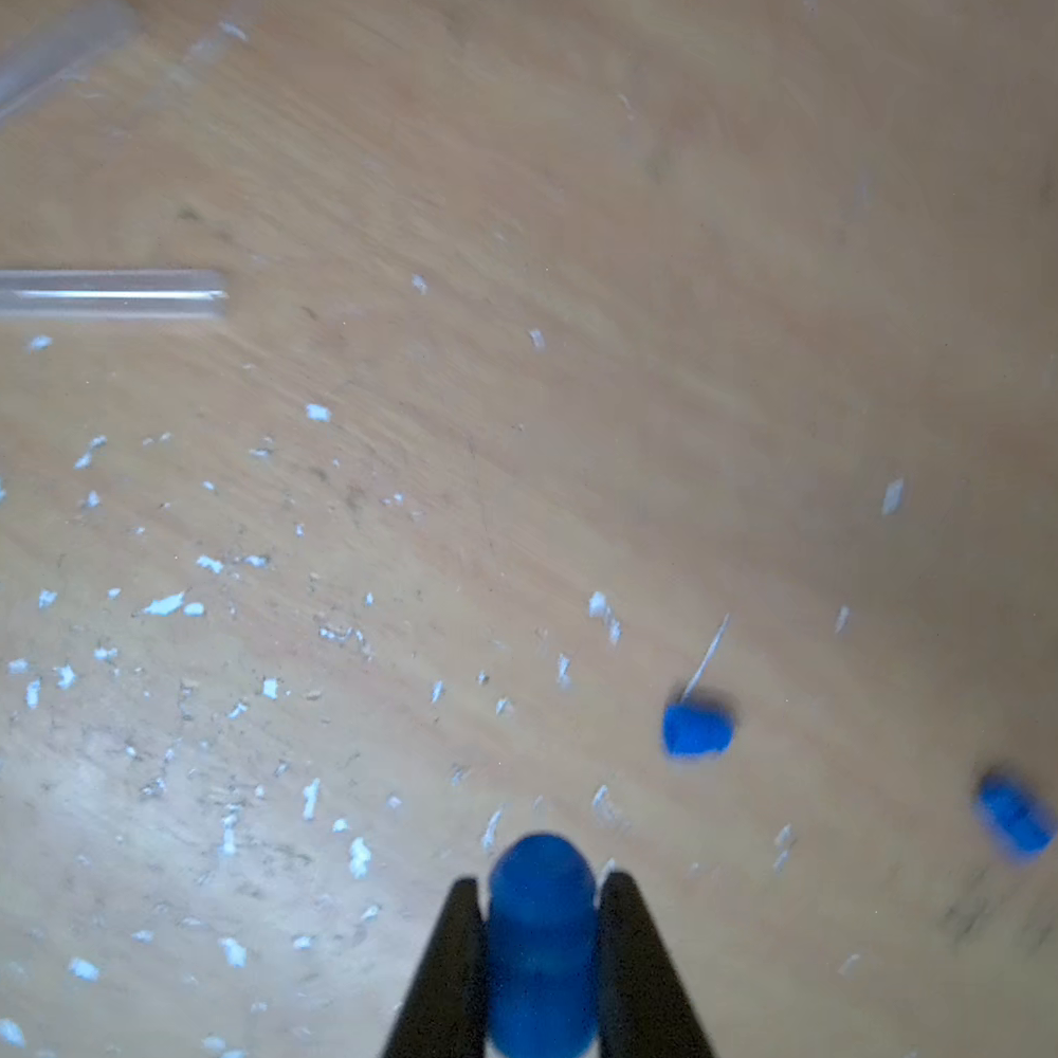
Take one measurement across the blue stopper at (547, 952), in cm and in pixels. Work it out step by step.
Physical size: about 1.2 cm
Endpoints: (488, 952), (596, 952)
Size in the image = 596 - 488 = 108 px
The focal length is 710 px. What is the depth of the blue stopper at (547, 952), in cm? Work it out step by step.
Depth = focal length * physical size / size in the image = 710 * 1.2 / 108 = 7.9 cm
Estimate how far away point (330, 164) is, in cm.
26.2
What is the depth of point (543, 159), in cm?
26.4
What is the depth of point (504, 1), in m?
0.270
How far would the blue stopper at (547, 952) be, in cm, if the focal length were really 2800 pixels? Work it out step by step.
Depth = focal length * physical size / size in the image = 2800 * 1.2 / 108 = 31.1 cm
